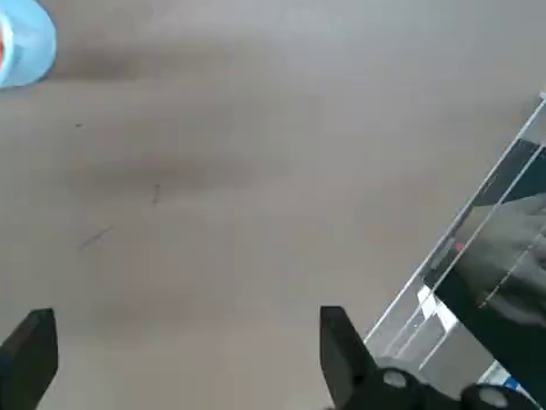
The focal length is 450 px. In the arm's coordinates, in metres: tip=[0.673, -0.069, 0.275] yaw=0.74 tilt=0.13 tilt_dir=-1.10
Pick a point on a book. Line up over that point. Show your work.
Book: at (529, 266)
Spot straight below the gripper: (218, 143)
Offset right in the image ≈ 0.249 m
Offset up in the image ≈ -0.084 m
Image right, in the arm's axes = (cos(yaw), sin(yaw)) = (cos(0.74), sin(0.74)) = (0.738, 0.674)
Image up, in the arm's axes = (-sin(yaw), cos(yaw)) = (-0.674, 0.738)
Move = offset right · image right + offset up · image up = 0.249 · (0.738, 0.674) + (-0.084) · (-0.674, 0.738) = (0.240, 0.106) m
Target = tip + move = (0.673, -0.069) + (0.240, 0.106) = (0.913, 0.037) m
Length of the move = √(0.240² + 0.106²) = 0.262 m
Lined up already (within 0.02 m)? 0.262 ≥ 0.02, so no
